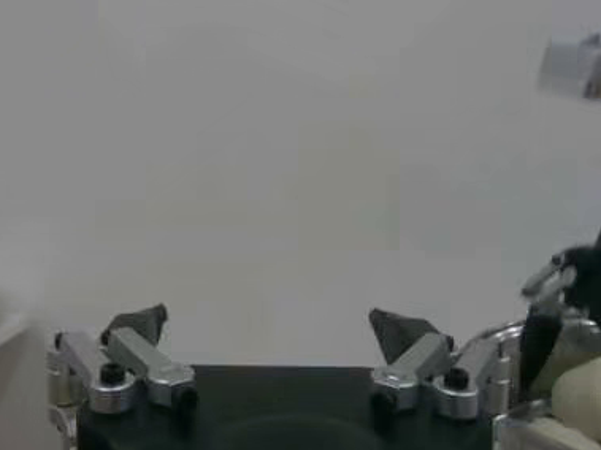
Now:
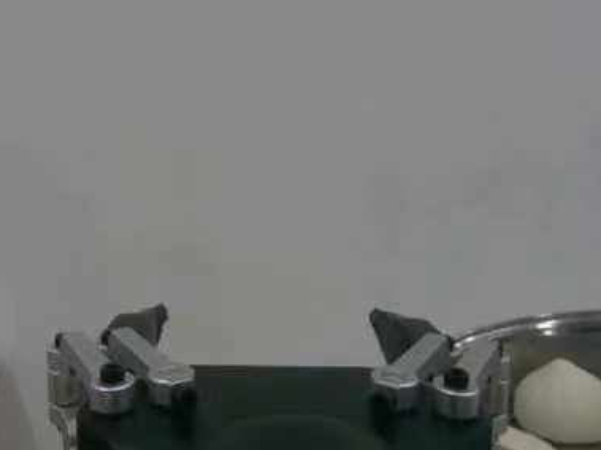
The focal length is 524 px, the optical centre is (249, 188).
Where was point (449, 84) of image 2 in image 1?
[501, 69]
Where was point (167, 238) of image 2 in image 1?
[202, 210]
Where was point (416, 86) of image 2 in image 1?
[466, 69]
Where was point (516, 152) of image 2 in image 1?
[565, 144]
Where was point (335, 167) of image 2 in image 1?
[377, 148]
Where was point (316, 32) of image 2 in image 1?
[366, 8]
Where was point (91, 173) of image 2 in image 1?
[129, 140]
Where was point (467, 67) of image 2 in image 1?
[521, 52]
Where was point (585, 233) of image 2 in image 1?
out of view
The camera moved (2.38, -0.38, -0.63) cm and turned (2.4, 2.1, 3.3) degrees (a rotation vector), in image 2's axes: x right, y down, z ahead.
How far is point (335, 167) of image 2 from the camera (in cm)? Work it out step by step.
Match in image 1: (377, 148)
Lens distortion: small
Corrected for the turn = (377, 148) rotated by (-2.4, -2.1, -3.3) degrees = (355, 164)
Shift in x = 355 - 335 = 20 px
Pixels from centre = 355 - 249 = 106 px
Depth = (focal length * move right - pixels from centre * move ahead) / shift = (524 * 2.38 - 106 * (-0.63)) / 20 = (1247.12 - (-66.78)) / 20 = 1313.9 / 20 = 65.7 cm
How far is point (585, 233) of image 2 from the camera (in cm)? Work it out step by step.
Match in image 1: out of view, so can't triangulate
Depth by eye: about 64.1 cm
